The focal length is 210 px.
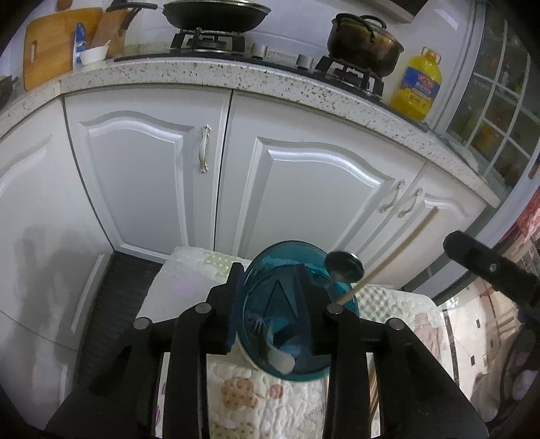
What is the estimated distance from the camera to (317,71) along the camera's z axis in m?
0.49

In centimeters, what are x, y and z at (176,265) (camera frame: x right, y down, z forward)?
(-14.0, 6.9, 29.6)

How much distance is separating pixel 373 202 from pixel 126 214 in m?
0.71

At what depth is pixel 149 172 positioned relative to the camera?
1.397 ft

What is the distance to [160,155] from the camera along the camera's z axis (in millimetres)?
394

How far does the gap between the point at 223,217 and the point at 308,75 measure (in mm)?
394

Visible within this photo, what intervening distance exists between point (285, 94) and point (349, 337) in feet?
1.07

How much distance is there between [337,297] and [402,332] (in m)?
0.14

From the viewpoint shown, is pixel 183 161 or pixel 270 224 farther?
pixel 270 224

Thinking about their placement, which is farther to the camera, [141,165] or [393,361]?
[141,165]

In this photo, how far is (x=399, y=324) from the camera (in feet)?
0.21

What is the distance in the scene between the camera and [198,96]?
303mm

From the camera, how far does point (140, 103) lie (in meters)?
0.30

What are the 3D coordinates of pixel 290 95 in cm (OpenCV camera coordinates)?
(3.7, -19.8, 28.4)

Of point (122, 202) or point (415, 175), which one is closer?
point (415, 175)

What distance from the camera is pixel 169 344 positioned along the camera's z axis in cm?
6.6

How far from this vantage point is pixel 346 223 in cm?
52.5

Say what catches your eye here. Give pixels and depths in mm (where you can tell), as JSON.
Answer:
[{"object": "spoon", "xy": [343, 265], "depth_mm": 173}, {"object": "fork", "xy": [259, 329]}]
